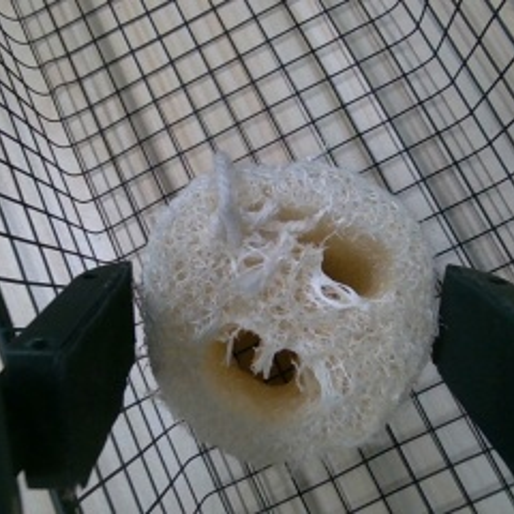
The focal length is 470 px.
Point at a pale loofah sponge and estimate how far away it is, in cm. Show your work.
Location: (288, 281)
Opposite edges: (274, 461), (300, 164)
Span in pixels = sqrt((300 - 274)^2 + (461 - 164)^2) = 298 px
Actual span: about 5.0 cm
Depth = focal length * actual span / span in pixels = 470 * 5.0 / 298 = 7.9 cm
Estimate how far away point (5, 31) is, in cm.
20.5
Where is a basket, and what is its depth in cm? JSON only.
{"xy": [37, 123], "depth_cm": 19.7}
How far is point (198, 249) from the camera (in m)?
0.075
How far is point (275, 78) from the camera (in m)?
0.185
